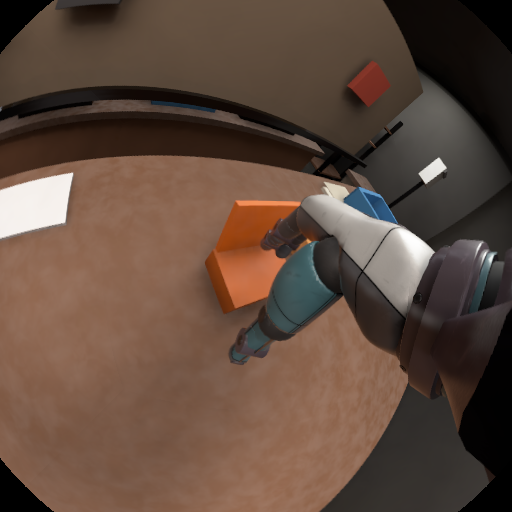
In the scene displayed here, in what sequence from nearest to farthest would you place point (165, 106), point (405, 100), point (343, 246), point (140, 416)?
point (343, 246), point (140, 416), point (405, 100), point (165, 106)

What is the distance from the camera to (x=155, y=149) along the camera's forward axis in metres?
1.156

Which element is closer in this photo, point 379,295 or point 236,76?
point 379,295

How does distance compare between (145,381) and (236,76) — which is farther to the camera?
(236,76)

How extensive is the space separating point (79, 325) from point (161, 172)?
0.352 metres

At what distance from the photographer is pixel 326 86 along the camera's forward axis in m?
0.529

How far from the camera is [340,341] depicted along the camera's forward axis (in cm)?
43.2

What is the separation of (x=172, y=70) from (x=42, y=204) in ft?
1.506

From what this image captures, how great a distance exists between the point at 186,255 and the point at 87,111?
119.2cm

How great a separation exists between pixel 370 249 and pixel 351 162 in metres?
3.046

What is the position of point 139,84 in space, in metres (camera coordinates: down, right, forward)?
(-0.465, -0.316, 0.319)

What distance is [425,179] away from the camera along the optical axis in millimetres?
1222

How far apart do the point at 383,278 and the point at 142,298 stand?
1.004 feet

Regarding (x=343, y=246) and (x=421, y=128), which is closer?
(x=343, y=246)

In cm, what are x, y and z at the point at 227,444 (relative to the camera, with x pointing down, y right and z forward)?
(30.5, -4.6, 21.1)

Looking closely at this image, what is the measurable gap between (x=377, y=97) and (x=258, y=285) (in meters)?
0.963

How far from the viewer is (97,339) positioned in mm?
199

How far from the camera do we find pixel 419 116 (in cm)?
142.5

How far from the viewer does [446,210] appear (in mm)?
1518

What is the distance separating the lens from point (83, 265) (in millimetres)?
228

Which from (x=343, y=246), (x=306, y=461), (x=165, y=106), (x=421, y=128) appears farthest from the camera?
(x=421, y=128)

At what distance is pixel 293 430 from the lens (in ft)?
0.886

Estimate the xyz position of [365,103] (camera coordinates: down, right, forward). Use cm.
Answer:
(-67.7, 48.6, 59.0)
